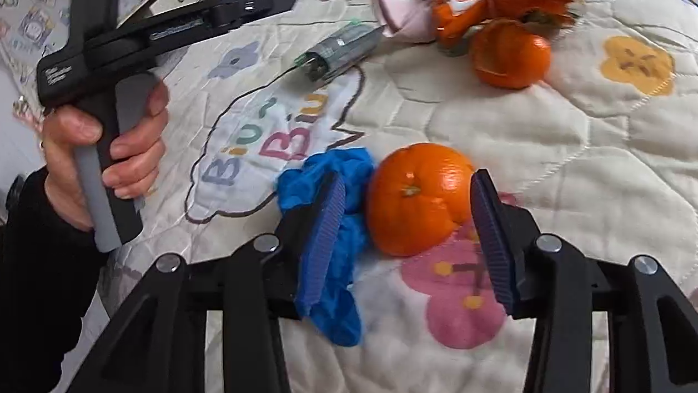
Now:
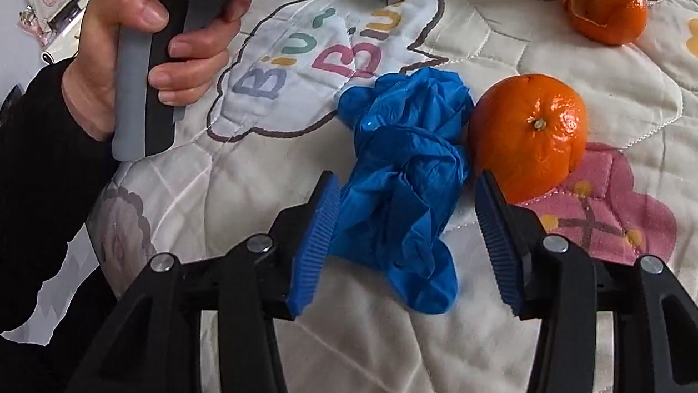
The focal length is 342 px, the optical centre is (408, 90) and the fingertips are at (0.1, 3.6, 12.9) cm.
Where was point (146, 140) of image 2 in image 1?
[118, 232]
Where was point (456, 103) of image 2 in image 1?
[358, 177]
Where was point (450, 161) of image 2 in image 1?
[345, 229]
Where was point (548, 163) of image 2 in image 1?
[425, 223]
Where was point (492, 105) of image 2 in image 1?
[378, 179]
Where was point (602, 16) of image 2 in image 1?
[503, 64]
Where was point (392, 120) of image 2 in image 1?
[307, 198]
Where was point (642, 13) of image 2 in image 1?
[543, 52]
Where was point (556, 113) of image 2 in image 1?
[432, 177]
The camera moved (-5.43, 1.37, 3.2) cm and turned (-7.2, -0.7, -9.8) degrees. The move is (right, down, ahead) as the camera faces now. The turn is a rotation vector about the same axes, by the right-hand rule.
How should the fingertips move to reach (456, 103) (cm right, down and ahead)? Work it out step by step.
Match in image 1: (358, 177)
Lens distortion: small
With the camera's turn undone = (358, 177) rotated by (7.2, 0.7, 9.8) degrees = (353, 123)
Parallax in x = 353 - 456 = -103 px
Pixels from centre = 353 - 408 = -55 px
Depth = (focal length × move right - pixels from centre × move ahead) / parallax = (342 × (-5.43) - (-55) × 3.2) / (-103) = (-1857.06 - (-176)) / (-103) = -1681.06 / (-103) = 16.3 cm
Right of the camera = (x - centre x) × depth / focal length = (456 - 408) × 16.3 / 342 = 2.3 cm
Down from the camera = (y - centre y) × depth / focal length = (103 - 90) × 16.3 / 342 = 0.6 cm
From the fingertips = (right, down, depth) - fingertips = (2.3, 0.6, 16.3) - (0.1, 3.6, 12.9) = (2.2, -3.0, 3.4) cm
Is that point where the fingertips would close? no
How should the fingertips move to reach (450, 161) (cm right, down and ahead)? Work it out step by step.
Match in image 1: (345, 229)
Lens distortion: small
With the camera's turn undone = (345, 229) rotated by (7.2, 0.7, 9.8) degrees = (333, 169)
Parallax in x = 333 - 450 = -117 px
Pixels from centre = 333 - 408 = -75 px
Depth = (focal length × move right - pixels from centre × move ahead) / parallax = (342 × (-5.43) - (-75) × 3.2) / (-117) = (-1857.06 - (-240)) / (-117) = -1617.06 / (-117) = 13.8 cm
Right of the camera = (x - centre x) × depth / focal length = (450 - 408) × 13.8 / 342 = 1.7 cm
Down from the camera = (y - centre y) × depth / focal length = (161 - 90) × 13.8 / 342 = 2.9 cm
From the fingertips = (right, down, depth) - fingertips = (1.7, 2.9, 13.8) - (0.1, 3.6, 12.9) = (1.6, -0.7, 0.9) cm
Is that point where the fingertips would close? maybe
